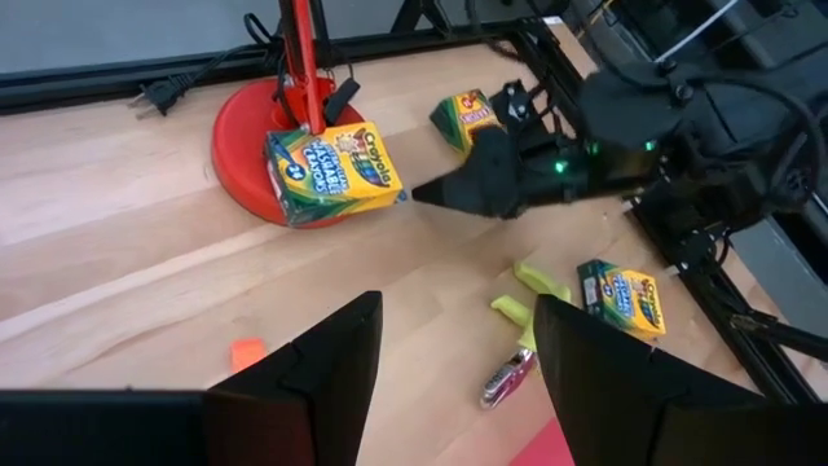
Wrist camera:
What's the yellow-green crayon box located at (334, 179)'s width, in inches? 4.0 in.
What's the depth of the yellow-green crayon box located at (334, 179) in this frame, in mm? 344 mm.
